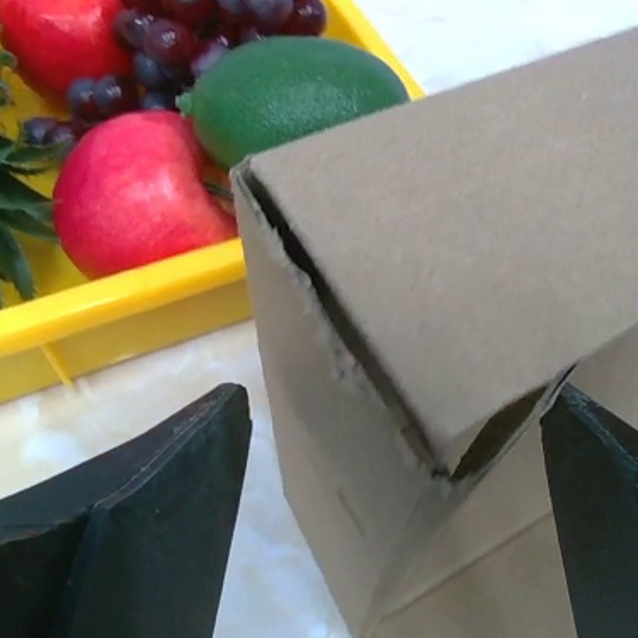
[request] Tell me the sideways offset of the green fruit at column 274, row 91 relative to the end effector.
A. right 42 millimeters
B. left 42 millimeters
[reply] B
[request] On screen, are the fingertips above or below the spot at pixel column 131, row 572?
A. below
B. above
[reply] B
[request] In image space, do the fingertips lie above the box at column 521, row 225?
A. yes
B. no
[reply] B
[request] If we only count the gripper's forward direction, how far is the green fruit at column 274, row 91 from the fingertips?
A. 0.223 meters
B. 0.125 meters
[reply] B
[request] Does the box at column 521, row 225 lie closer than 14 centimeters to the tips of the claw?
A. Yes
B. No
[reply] A
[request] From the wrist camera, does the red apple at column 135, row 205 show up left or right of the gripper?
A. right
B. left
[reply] B
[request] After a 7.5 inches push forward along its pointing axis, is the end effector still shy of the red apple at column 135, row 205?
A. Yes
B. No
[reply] B
